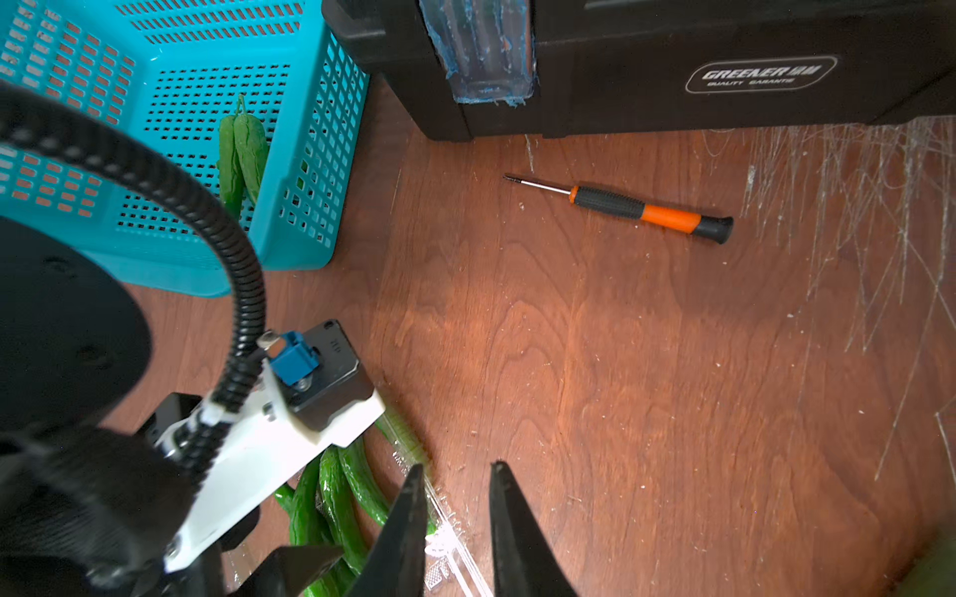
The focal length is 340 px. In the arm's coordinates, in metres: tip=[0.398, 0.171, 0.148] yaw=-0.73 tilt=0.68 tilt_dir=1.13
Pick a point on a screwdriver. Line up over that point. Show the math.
Screwdriver: at (641, 210)
Going straight down, the gripper lands at: (514, 415)
Gap right in the picture ≈ 0.084 m
Gap up in the picture ≈ 0.124 m
Picture right, in the arm's axes = (cos(yaw), sin(yaw)) = (cos(-0.73), sin(-0.73)) = (0.745, -0.667)
Picture up, in the arm's axes = (-sin(yaw), cos(yaw)) = (0.667, 0.745)
Move = gap right × picture right + gap up × picture up = 0.084 × (0.745, -0.667) + 0.124 × (0.667, 0.745) = (0.145, 0.036) m
Target = tip + move = (0.398, 0.171) + (0.145, 0.036) = (0.543, 0.207) m
Length of the move = √(0.145² + 0.036²) = 0.149 m
Already lined up (within 0.02 m)? 0.149 ≥ 0.02, so no
